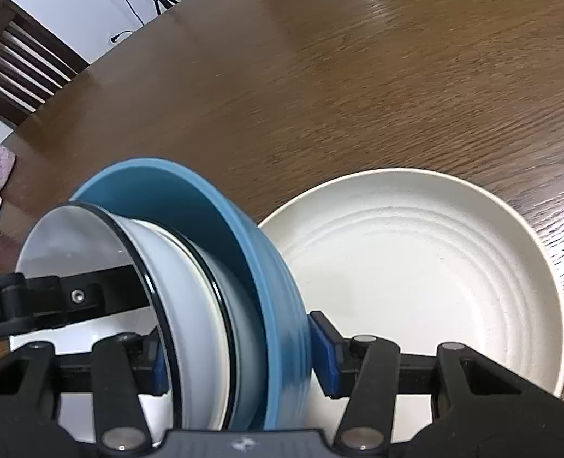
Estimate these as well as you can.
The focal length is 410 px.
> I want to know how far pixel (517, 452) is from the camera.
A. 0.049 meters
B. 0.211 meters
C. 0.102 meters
A
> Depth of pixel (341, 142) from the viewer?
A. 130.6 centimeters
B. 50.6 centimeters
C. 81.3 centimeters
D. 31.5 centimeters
D
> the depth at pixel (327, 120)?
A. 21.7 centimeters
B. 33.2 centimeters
B
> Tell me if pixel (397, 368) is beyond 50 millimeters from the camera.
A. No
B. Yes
B
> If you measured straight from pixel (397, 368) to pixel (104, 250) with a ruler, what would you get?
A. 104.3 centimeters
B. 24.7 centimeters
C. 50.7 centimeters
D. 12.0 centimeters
D
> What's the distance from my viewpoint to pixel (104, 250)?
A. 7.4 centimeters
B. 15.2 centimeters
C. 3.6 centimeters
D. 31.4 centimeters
B
